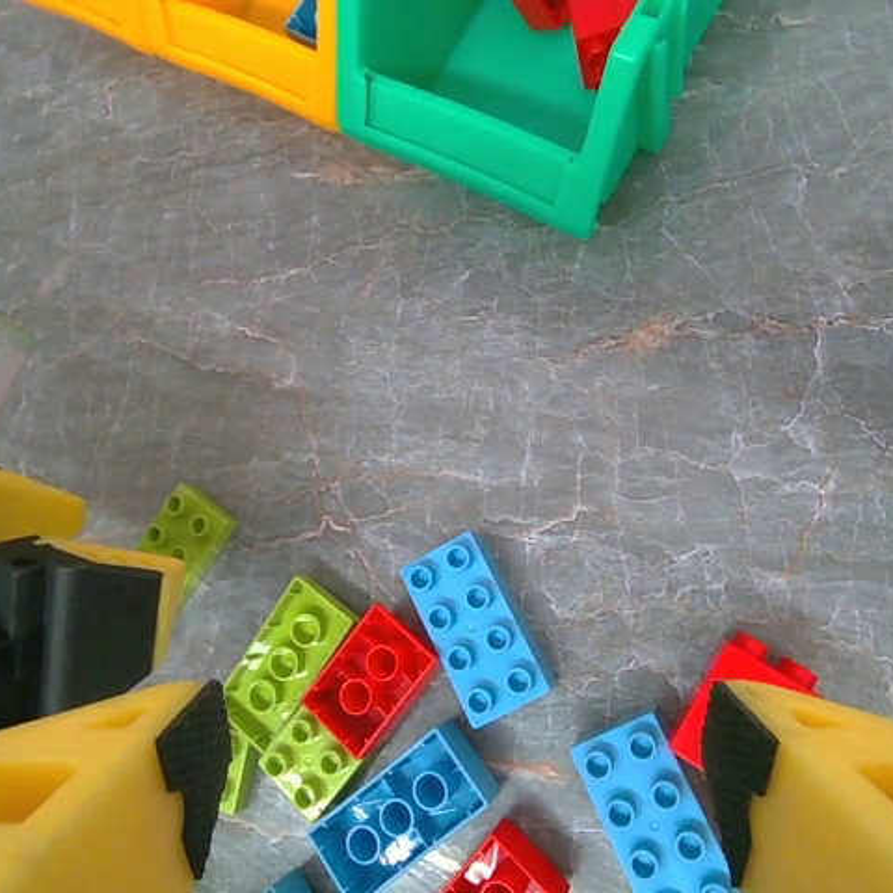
Query: Which is positioned farther from the gripper's fingertips, the glossy green rectangular plastic bin @ <542, 157> or the blue lego @ <497, 668>?
Result: the glossy green rectangular plastic bin
Query: Which direction in the image, down or up, should the light blue brick @ <663, 838> be moved toward the glossy green rectangular plastic bin @ <542, 157>?
Result: up
Query: If I nudge the gripper to the left, will it move away from the light blue brick @ <663, 838>?
Result: yes
